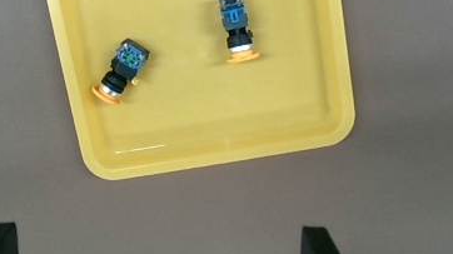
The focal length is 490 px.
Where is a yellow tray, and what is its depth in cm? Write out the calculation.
Pixel: (198, 110)
Edge pixels: (64, 76), (343, 29)
Size in the image = √((343 − 64)² + (76 − 29)²) = 283 px
Real size ≈ 33.3 cm
Distance = focal length × real size ÷ size in the image = 490 × 33.3 ÷ 283 = 57.7 cm
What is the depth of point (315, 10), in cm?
58.0
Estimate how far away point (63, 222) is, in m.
0.64
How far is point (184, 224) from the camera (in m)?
0.63
